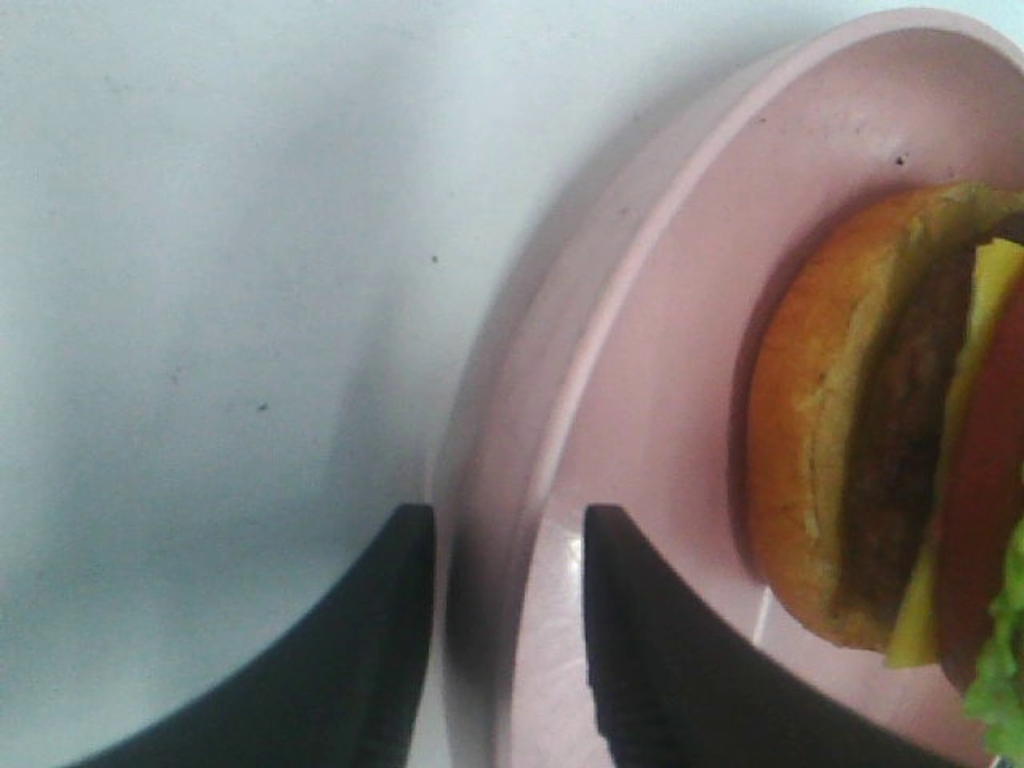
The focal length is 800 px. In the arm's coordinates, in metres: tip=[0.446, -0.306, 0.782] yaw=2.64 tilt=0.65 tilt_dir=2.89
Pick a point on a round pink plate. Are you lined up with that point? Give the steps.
Round pink plate: at (640, 402)
Spot straight below the gripper: (440, 517)
Offset right in the picture ≈ 0.045 m
Offset up in the picture ≈ 0.013 m
Picture right, in the arm's axes = (cos(yaw), sin(yaw)) = (cos(2.64), sin(2.64)) = (-0.877, 0.481)
Picture up, in the arm's axes = (-sin(yaw), cos(yaw)) = (-0.481, -0.877)
Move = offset right × picture right + offset up × picture up = 0.045 × (-0.877, 0.481) + 0.013 × (-0.481, -0.877) = (-0.046, 0.010) m
Goal = tip + move = (0.446, -0.306) + (-0.046, 0.010) = (0.400, -0.296) m
Distance to move = √((-0.046)² + 0.010²) = 0.047 m
Lined up (within 0.02 m)? 0.047 ≥ 0.02, so no
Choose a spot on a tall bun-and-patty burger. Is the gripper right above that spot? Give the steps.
Tall bun-and-patty burger: at (896, 450)
Spot straight below the gripper: (440, 517)
Offset right in the picture ≈ 0.075 m
Offset up in the picture ≈ 0.008 m
Picture right, in the arm's axes = (cos(yaw), sin(yaw)) = (cos(2.64), sin(2.64)) = (-0.877, 0.481)
Picture up, in the arm's axes = (-sin(yaw), cos(yaw)) = (-0.481, -0.877)
Move = offset right × picture right + offset up × picture up = 0.075 × (-0.877, 0.481) + 0.008 × (-0.481, -0.877) = (-0.070, 0.029) m
Goal = tip + move = (0.446, -0.306) + (-0.070, 0.029) = (0.376, -0.277) m
Distance to move = √((-0.070)² + 0.029²) = 0.076 m
Lined up (within 0.02 m)? 0.076 ≥ 0.02, so no
